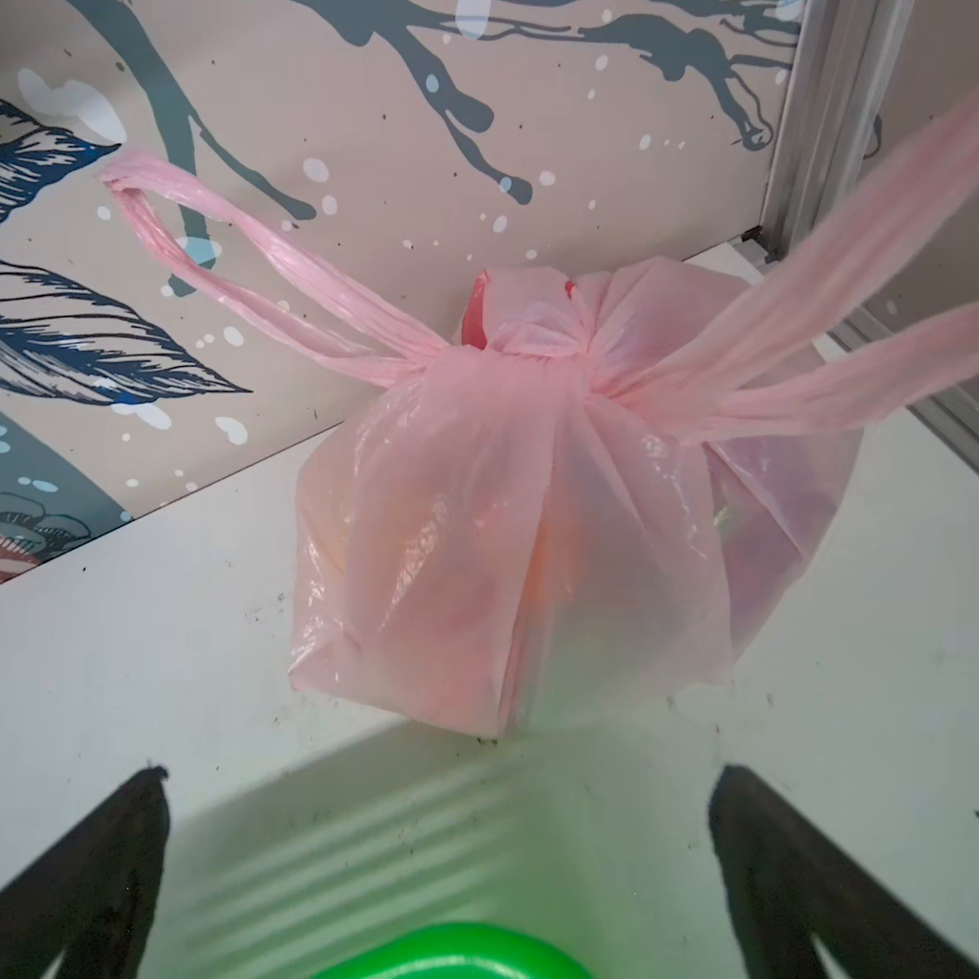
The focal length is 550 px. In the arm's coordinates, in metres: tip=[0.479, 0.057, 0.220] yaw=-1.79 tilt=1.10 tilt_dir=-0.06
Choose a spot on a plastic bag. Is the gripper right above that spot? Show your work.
Plastic bag: at (510, 524)
Going straight down, the gripper lands at: (568, 855)
Offset right in the picture ≈ 0.004 m
Offset up in the picture ≈ 0.099 m
Picture right, in the arm's axes = (cos(yaw), sin(yaw)) = (cos(-1.79), sin(-1.79)) = (-0.217, -0.976)
Picture up, in the arm's axes = (-sin(yaw), cos(yaw)) = (0.976, -0.217)
Move = offset right × picture right + offset up × picture up = 0.004 × (-0.217, -0.976) + 0.099 × (0.976, -0.217) = (0.096, -0.025) m
New position = tip + move = (0.479, 0.057) + (0.096, -0.025) = (0.575, 0.032) m
Length of the move = √(0.096² + (-0.025)²) = 0.099 m
Lined up (within 0.02 m)? 0.099 ≥ 0.02, so no
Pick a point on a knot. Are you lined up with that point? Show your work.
Knot: at (537, 339)
Going straight down, the gripper lands at: (568, 855)
Offset right in the picture ≈ 0.025 m (as if seen from straight overhead; perspective puts the point's pixel left of the landing spot)
Offset up in the picture ≈ 0.162 m
Picture right, in the arm's axes = (cos(yaw), sin(yaw)) = (cos(-1.79), sin(-1.79)) = (-0.217, -0.976)
Picture up, in the arm's axes = (-sin(yaw), cos(yaw)) = (0.976, -0.217)
Move = offset right × picture right + offset up × picture up = 0.025 × (-0.217, -0.976) + 0.162 × (0.976, -0.217) = (0.153, -0.060) m
New position = tip + move = (0.479, 0.057) + (0.153, -0.060) = (0.632, -0.003) m
Length of the move = √(0.153² + (-0.060)²) = 0.164 m
Lined up (within 0.02 m)? 0.164 ≥ 0.02, so no
